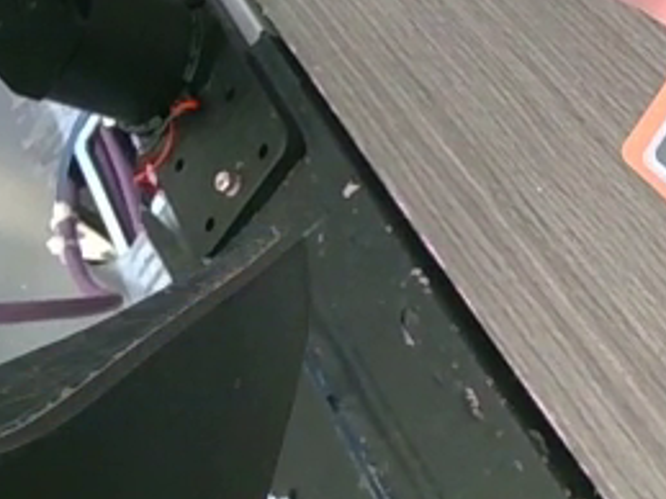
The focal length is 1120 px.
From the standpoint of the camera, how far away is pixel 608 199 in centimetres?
34.9

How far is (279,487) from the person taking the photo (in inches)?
17.17

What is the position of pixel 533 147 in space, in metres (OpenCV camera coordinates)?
(0.068, -0.034, 0.377)

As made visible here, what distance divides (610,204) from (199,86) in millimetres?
226

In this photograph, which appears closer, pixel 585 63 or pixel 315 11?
pixel 585 63

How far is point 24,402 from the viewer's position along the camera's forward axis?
10.0 cm

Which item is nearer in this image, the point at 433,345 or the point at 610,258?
the point at 610,258

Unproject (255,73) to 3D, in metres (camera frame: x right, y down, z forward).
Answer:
(-0.031, -0.075, 0.491)

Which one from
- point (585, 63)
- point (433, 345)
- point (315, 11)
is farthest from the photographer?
point (315, 11)

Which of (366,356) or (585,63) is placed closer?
(585,63)

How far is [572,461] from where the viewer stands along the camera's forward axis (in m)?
0.351

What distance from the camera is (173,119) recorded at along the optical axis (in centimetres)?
51.8

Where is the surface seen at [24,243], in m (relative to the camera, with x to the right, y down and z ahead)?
(-0.150, -0.005, 0.621)

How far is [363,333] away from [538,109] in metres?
0.106

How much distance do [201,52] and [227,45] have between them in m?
0.011

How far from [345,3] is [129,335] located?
1.221 feet

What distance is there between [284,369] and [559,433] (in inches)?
8.54

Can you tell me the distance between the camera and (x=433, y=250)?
405 mm

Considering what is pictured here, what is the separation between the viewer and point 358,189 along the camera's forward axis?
0.440 m

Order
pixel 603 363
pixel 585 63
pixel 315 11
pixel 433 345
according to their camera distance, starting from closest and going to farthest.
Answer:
pixel 603 363, pixel 585 63, pixel 433 345, pixel 315 11

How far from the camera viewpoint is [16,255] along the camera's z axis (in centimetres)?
62.4

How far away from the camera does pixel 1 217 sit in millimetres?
645

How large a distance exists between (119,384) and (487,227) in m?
0.291
